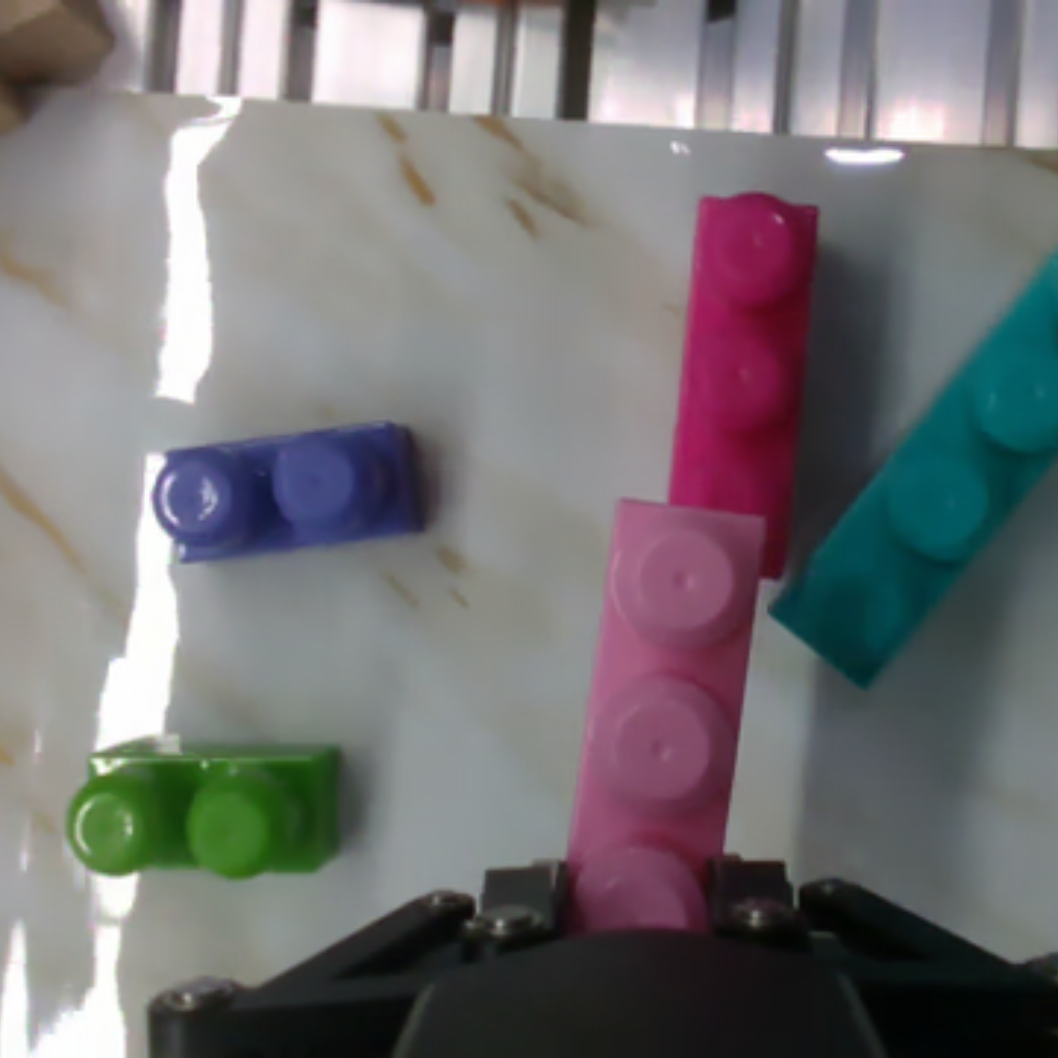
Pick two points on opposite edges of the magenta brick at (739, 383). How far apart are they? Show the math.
Real size ≈ 2.8 cm
Opposite edges: (682, 378), (799, 389)
Size in pixels = √((799 − 682)² + (389 − 378)²) = 118 px
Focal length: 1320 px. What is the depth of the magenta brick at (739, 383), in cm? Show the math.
Distance from the camera = focal length × real size ÷ size in pixels = 1320 × 2.8 ÷ 118 = 31.3 cm
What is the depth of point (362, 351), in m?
0.375
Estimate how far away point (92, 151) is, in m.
0.381
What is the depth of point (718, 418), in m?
0.315
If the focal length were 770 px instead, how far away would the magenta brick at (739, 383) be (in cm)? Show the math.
Distance from the camera = focal length × real size ÷ size in pixels = 770 × 2.8 ÷ 118 = 18.3 cm
